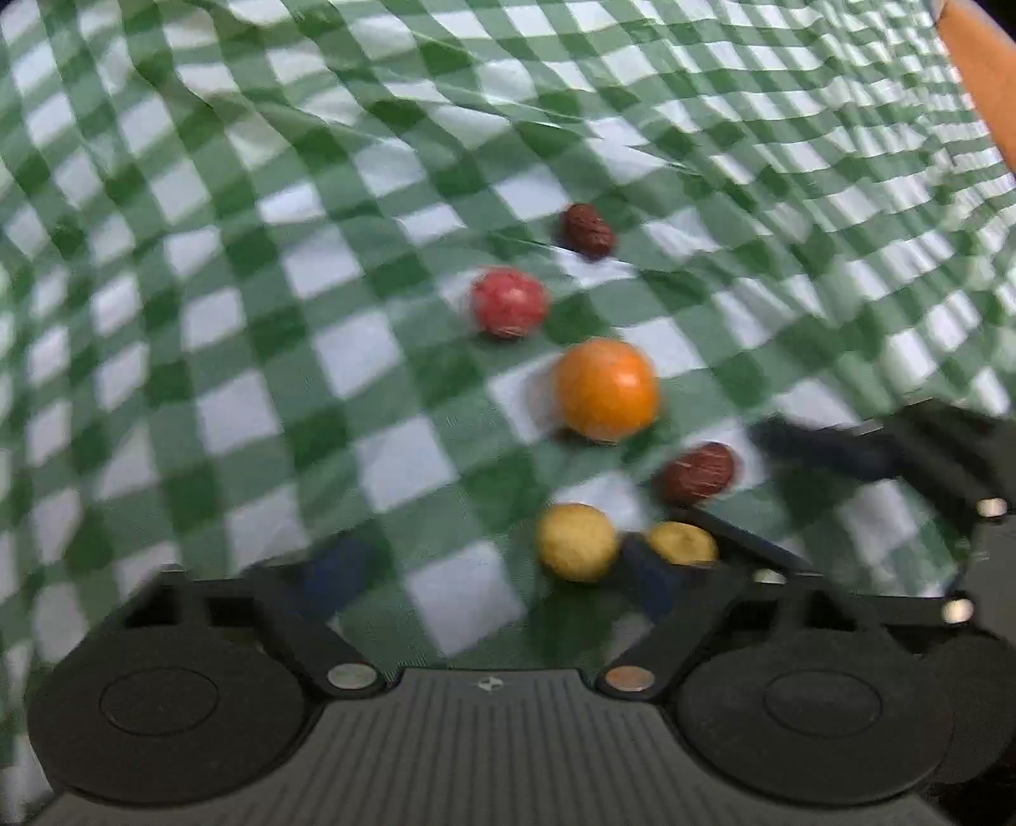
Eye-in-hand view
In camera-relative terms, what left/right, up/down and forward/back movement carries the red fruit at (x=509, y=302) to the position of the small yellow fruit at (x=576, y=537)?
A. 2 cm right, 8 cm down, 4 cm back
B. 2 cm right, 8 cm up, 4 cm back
A. 2 cm right, 8 cm down, 4 cm back
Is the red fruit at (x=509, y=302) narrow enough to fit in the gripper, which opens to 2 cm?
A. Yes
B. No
B. No
